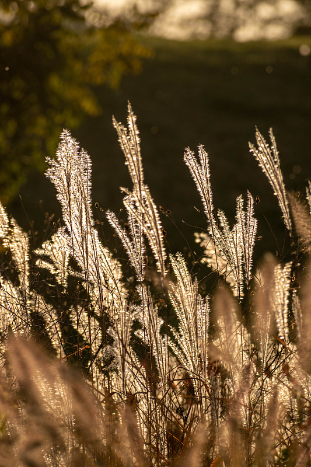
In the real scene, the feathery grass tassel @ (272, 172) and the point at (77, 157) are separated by 0.41 meters, point to point.
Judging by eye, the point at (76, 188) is 1.49 meters from the camera.
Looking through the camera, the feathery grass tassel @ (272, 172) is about 1.46 meters away.
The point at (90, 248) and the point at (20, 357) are 0.28 meters apart.
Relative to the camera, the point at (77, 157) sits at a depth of 1.48 meters.
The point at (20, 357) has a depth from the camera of 1.51 meters.
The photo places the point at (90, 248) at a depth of 1.50 meters.
